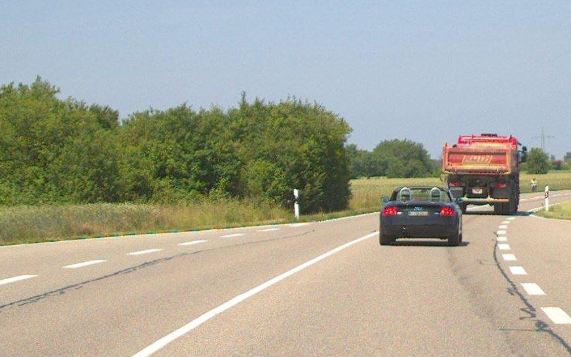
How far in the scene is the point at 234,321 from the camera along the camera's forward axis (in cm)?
2350

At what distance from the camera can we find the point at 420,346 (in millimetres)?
20241

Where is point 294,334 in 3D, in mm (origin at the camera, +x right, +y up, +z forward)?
(93, -1481, 21454)

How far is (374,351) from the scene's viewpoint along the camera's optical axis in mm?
19649

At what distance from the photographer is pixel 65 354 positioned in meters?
19.3

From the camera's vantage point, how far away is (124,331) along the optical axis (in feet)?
72.8

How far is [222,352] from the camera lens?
19.4 metres

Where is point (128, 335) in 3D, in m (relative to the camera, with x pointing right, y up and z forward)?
(-1.48, -1.47, 21.16)

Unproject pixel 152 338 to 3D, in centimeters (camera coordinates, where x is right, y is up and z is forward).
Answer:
(-125, -150, 2121)

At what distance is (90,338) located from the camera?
69.2 ft

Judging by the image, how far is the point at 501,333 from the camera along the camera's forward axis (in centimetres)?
2211

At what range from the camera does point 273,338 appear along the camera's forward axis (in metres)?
21.1
